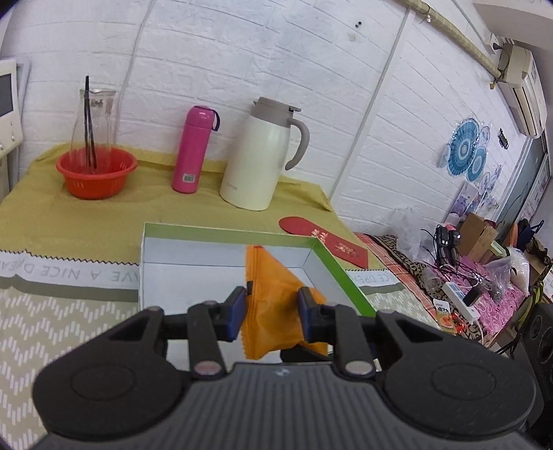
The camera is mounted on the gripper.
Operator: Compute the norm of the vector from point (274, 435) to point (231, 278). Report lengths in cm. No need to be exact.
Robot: 35 cm
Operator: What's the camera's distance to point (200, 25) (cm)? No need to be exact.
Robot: 42 cm
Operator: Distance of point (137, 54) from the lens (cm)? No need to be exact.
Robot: 40 cm
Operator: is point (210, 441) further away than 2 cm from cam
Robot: yes
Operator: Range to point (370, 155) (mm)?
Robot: 809 mm
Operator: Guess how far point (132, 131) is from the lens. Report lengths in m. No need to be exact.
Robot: 0.50 m
